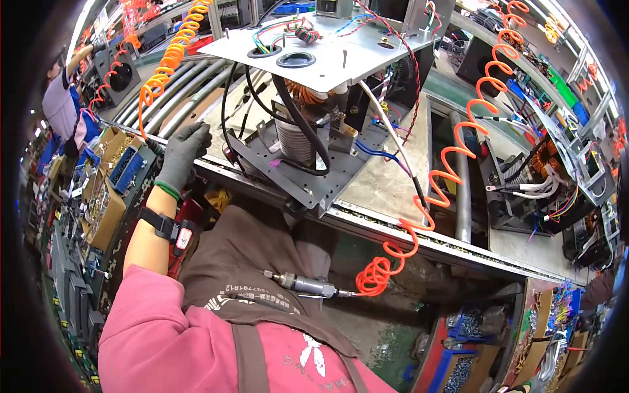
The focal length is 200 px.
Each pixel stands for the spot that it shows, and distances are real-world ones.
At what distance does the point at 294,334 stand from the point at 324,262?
339 millimetres

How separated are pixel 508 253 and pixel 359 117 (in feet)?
1.84

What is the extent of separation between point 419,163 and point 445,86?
0.60m

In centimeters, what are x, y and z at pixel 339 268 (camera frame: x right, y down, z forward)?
(7.8, 43.4, 114.9)

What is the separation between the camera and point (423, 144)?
543mm

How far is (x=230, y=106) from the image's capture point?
22.17 inches

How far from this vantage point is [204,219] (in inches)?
30.94

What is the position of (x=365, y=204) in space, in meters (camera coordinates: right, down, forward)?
(0.087, 0.018, 0.436)

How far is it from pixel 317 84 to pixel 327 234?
0.47 meters

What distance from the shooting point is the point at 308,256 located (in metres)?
0.52

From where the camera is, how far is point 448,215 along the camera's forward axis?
975 mm

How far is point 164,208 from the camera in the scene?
24.2 centimetres

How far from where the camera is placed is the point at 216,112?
1.826ft

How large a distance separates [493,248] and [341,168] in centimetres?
48.0

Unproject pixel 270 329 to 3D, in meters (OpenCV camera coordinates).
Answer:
(-0.058, 0.141, 0.173)

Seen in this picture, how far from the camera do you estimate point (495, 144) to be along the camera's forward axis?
1.970 feet

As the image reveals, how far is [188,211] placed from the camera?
673 mm
